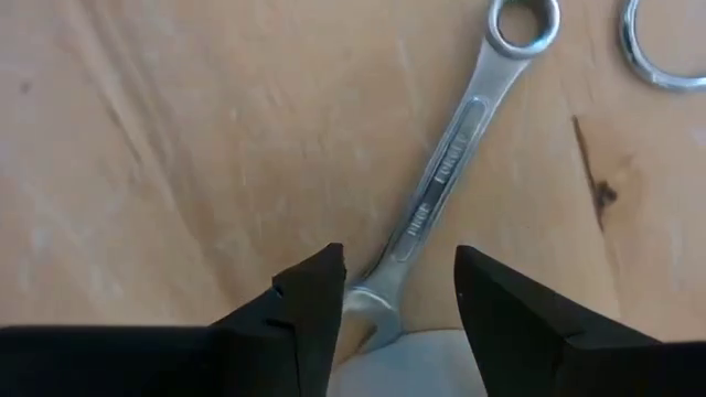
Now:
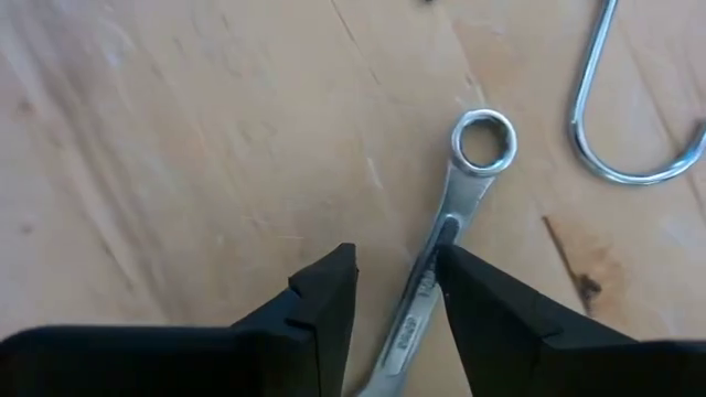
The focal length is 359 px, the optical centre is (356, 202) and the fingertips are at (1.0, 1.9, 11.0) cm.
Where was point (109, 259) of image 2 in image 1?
[117, 128]
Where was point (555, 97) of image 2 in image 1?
out of view
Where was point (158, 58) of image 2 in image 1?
out of view
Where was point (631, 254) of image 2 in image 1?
[657, 164]
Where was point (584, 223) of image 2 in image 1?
[614, 127]
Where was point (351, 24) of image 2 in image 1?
out of view
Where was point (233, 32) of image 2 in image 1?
out of view
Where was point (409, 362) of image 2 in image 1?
[419, 250]
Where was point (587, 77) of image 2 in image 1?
out of view
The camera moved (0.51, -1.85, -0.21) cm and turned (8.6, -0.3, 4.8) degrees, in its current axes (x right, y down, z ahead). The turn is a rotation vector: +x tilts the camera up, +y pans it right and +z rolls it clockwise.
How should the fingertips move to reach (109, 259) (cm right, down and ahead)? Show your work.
Same point in image 1: (117, 128)
Lens distortion: small
Without the rotation = (117, 128) rotated by (-8.6, 0.3, -4.8) degrees = (120, 203)
Disparity in y = 203 - 259 = -56 px
Pixels from centre = 203 - 202 = 1 px
Depth = (focal length * move down - pixels from centre * move ahead) / disparity = (359 * (-1.85) - 1 * (-0.21)) / (-56) = (-664.15 - (-0.21)) / (-56) = -663.94 / (-56) = 11.9 cm
Right of the camera = (x - centre x) * depth / focal length = (109 - 356) * 11.9 / 359 = -8.2 cm
Down from the camera = (y - centre y) * depth / focal length = (259 - 202) * 11.9 / 359 = 1.9 cm
From the fingertips = (right, down, depth) - fingertips = (-8.2, 1.9, 11.9) - (1.0, 1.9, 11.0) = (-9.2, 0.0, 0.9) cm
Between the fingers? no
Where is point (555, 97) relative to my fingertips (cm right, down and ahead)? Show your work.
Same point in image 1: out of view, so can't triangulate
Depth ≈ 10.1 cm
Right of the camera = (x - centre x) * depth / focal length = (555 - 356) * 10.1 / 359 = 5.6 cm
Down from the camera = (y - centre y) * depth / focal length = (97 - 202) * 10.1 / 359 = -3.0 cm
From the fingertips = (right, down, depth) - fingertips = (5.6, -3.0, 10.1) - (1.0, 1.9, 11.0) = (4.6, -4.9, -0.9) cm
Between the fingers? no
